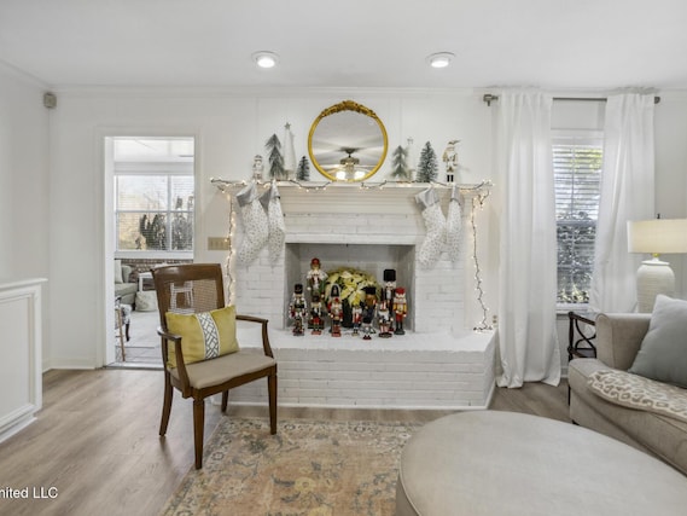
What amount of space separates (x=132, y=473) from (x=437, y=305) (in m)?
2.25

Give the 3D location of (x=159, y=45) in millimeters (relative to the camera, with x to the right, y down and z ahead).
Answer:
(-1185, -1371, 2580)

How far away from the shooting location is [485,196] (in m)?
3.25

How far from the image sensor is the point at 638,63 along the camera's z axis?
9.17ft

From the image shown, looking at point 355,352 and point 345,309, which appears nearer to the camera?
point 355,352

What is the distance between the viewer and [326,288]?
10.8 feet

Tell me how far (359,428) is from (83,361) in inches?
98.5

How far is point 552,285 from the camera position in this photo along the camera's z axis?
3.24 metres

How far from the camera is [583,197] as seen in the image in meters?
3.44

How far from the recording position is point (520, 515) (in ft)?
3.50

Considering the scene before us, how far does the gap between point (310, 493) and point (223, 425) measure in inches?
34.5

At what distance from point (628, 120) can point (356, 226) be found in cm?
231

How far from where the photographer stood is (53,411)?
258 cm

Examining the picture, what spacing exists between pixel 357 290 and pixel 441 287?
0.65m

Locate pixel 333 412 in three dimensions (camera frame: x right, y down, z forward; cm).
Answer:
(-7, 103, 268)

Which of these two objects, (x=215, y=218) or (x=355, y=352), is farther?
(x=215, y=218)

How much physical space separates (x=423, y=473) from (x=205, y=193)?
2752 mm

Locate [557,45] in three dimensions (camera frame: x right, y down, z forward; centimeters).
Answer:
(134, -133, 254)

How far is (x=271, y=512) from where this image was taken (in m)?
1.67

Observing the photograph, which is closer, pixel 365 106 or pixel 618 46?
pixel 618 46

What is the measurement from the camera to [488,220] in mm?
3327
